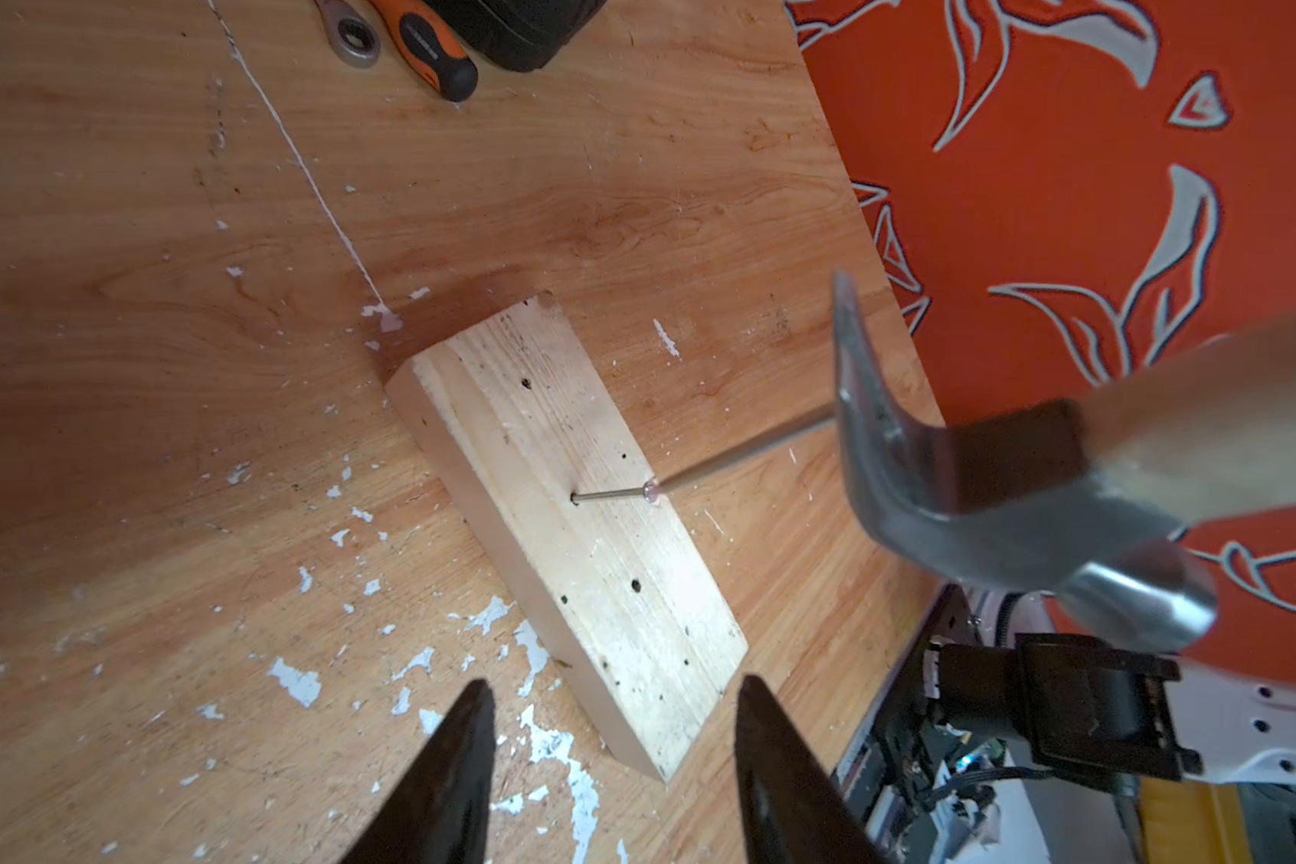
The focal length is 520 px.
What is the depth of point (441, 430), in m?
0.205
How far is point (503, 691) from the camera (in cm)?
22.8
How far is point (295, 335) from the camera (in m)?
0.211
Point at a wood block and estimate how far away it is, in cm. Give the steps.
Pixel: (502, 400)
Edges: (462, 332), (704, 721)
Span in pixels = √((704 - 462)² + (721 - 332)²) = 458 px
Physical span ≈ 19.7 cm
Distance from the camera = focal length · physical span / span in pixels = 520 · 19.7 / 458 = 22.4 cm
